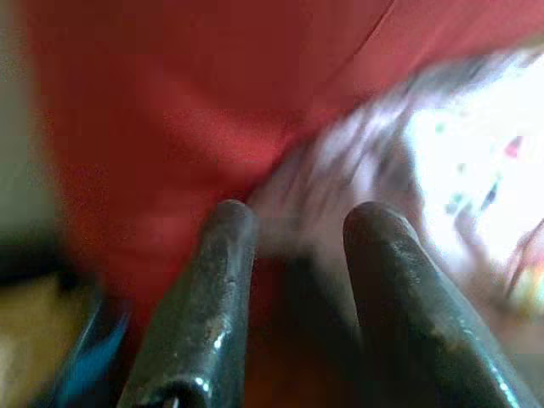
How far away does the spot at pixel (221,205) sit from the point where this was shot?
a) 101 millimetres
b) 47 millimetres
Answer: a) 101 millimetres
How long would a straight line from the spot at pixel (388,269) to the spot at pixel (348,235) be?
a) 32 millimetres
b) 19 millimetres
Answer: a) 32 millimetres
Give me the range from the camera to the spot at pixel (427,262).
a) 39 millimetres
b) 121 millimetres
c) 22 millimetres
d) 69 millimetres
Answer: d) 69 millimetres
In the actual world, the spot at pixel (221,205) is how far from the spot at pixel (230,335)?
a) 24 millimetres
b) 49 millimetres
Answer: b) 49 millimetres
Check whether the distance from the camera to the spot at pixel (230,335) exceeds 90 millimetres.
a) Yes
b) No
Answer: b) No
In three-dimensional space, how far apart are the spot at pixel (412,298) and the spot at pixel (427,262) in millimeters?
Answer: 11 millimetres
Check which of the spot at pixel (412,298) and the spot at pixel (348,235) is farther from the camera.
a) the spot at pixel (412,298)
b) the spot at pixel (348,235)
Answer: b) the spot at pixel (348,235)
